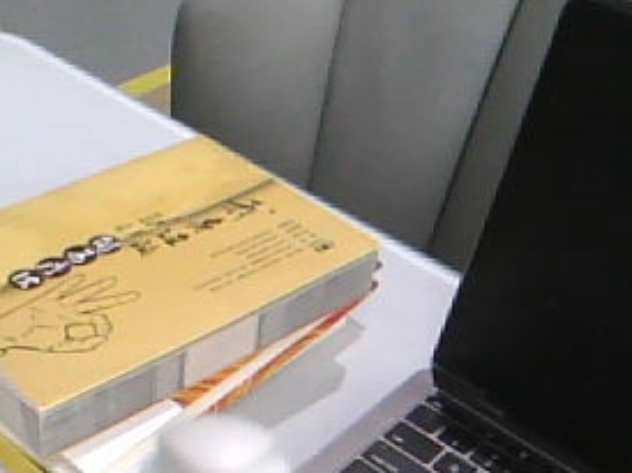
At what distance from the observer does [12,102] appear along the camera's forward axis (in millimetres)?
790

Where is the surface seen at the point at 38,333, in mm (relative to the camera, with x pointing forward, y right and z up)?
(500, -125, -43)

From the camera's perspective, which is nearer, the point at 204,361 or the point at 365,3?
the point at 204,361

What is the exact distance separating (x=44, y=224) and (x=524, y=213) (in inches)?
9.33

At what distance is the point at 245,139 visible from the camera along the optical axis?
0.99m

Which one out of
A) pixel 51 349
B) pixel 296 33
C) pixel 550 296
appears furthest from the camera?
pixel 296 33

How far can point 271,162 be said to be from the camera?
101.0 cm

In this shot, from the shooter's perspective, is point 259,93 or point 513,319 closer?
point 513,319

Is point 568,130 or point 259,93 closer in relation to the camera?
point 568,130

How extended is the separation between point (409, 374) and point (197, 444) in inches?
20.54

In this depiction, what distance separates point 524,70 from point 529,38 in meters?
0.03

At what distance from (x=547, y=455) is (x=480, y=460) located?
3.4 cm

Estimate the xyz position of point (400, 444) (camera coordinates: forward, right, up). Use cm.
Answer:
(55.7, 4.1, -10.2)

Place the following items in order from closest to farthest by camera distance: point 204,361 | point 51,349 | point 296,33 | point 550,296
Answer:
point 51,349 < point 204,361 < point 550,296 < point 296,33

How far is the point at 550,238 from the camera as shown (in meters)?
0.55

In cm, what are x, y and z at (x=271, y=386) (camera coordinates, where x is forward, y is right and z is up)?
(59.3, -2.3, -7.9)

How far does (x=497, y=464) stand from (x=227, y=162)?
222 mm

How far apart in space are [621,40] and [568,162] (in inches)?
2.28

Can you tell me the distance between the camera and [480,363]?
58.9 cm

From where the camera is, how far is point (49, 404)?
0.46m

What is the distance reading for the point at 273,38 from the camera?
964 millimetres

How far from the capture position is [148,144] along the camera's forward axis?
2.519ft

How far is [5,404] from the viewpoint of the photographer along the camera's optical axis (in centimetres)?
48.2
